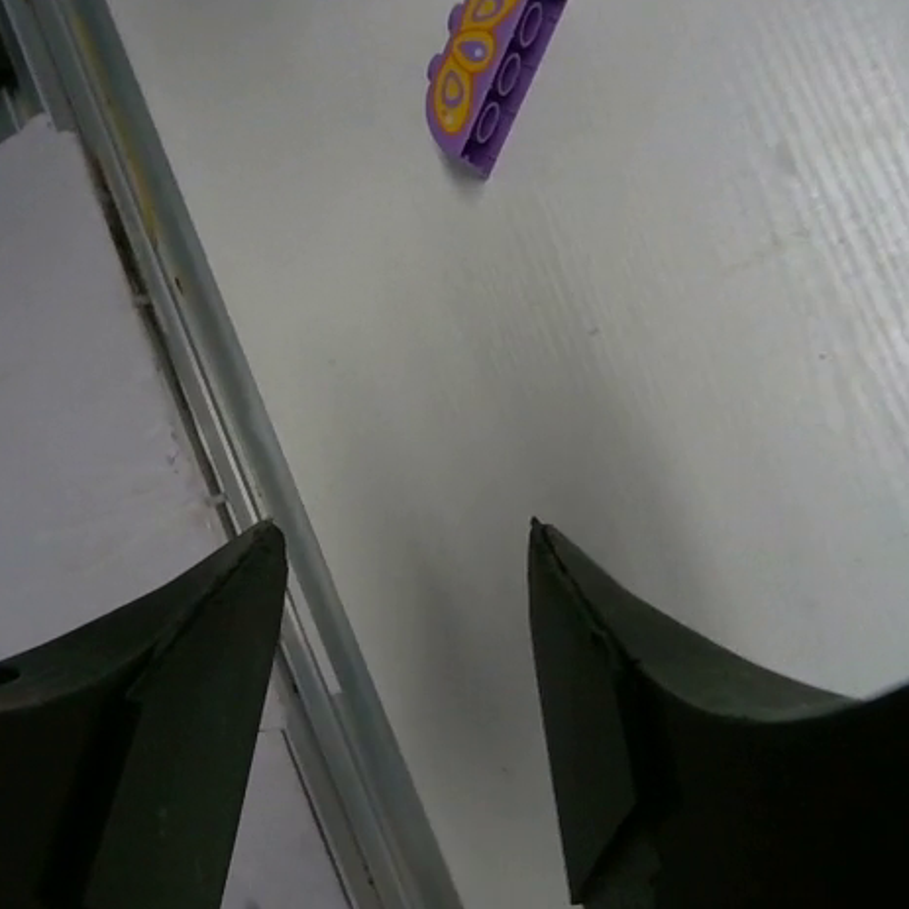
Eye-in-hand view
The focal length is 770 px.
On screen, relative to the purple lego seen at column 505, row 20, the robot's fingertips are lower.
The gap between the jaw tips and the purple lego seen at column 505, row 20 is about 16.7 centimetres.
